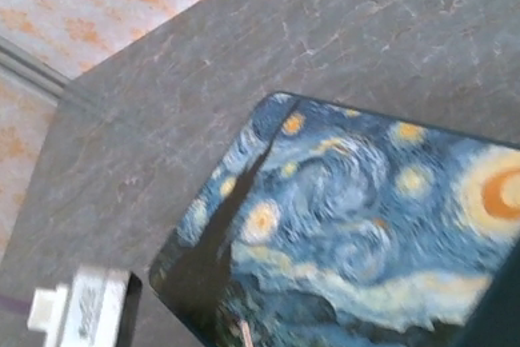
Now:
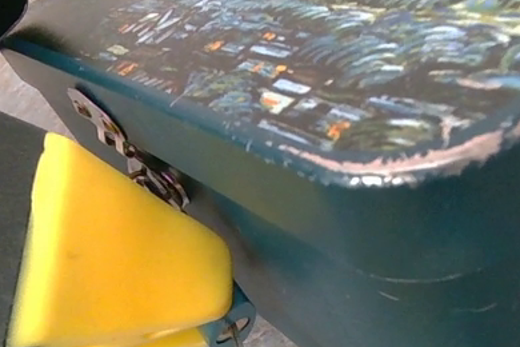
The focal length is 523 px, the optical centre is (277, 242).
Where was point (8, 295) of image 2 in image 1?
out of view
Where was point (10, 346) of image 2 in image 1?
out of view
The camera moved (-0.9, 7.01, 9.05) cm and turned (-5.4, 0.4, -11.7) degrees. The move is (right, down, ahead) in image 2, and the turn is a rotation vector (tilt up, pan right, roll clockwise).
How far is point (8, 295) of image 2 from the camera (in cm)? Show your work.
In image 1: out of view, so can't triangulate
Depth ≈ 7.3 cm
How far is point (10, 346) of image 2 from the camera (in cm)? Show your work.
In image 1: out of view, so can't triangulate
Depth ≈ 7.1 cm
